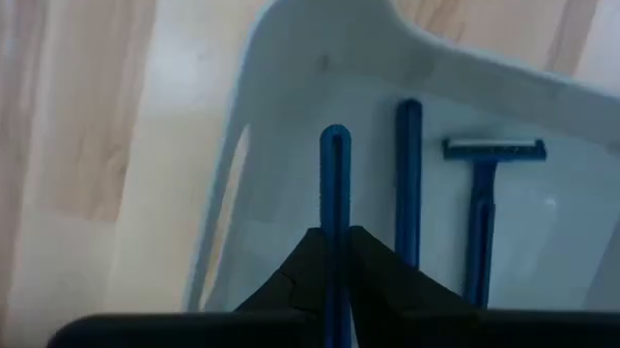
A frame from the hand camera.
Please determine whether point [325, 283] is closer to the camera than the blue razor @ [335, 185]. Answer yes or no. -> yes
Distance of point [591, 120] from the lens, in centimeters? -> The depth is 15.7 centimeters.
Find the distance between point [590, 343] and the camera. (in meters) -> 0.036 meters.
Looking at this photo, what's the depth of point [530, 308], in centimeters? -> Around 17.3 centimeters.
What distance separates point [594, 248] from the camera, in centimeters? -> 17.3 centimeters.
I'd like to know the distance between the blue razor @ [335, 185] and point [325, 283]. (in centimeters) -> Roughly 3.6 centimeters.
